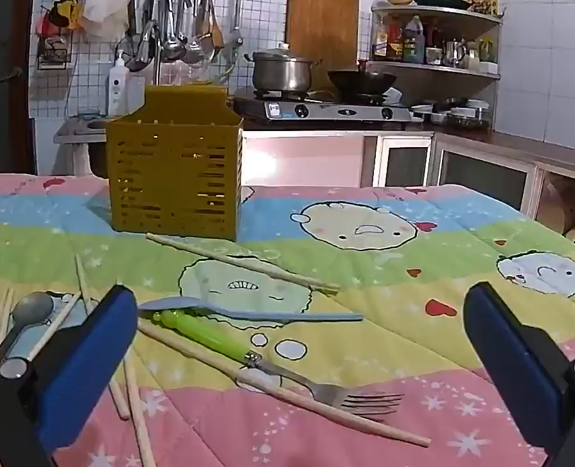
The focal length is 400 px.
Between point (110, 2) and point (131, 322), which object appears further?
point (110, 2)

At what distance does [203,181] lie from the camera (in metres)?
0.421

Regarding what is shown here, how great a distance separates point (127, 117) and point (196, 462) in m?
0.400

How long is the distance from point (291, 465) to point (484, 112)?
2.132 meters

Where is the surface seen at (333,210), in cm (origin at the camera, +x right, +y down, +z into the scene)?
(6.0, -3.0, 51.7)

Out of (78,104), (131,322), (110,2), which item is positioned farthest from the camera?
(78,104)

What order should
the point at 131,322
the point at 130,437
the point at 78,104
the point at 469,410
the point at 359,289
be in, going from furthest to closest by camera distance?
the point at 78,104
the point at 359,289
the point at 469,410
the point at 130,437
the point at 131,322

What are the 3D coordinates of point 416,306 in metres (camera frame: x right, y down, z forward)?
(0.105, 0.063, 0.311)

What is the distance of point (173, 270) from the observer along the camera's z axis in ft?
1.164

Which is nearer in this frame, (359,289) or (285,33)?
(359,289)

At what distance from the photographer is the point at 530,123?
172.1 centimetres

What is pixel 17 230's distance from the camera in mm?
385

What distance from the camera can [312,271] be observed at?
1.230ft

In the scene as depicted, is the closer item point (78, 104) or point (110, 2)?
point (110, 2)

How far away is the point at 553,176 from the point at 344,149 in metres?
0.836

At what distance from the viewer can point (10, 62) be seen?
49.97 inches

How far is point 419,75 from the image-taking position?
2.113 meters

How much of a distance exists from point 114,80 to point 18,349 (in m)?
1.510

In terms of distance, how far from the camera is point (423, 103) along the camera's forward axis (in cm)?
218.6

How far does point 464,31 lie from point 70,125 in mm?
2015

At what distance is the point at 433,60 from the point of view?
188.3cm

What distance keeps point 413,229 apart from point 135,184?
12.93 inches

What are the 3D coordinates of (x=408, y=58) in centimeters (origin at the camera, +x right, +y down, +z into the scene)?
(65.9, -93.4, 192.1)
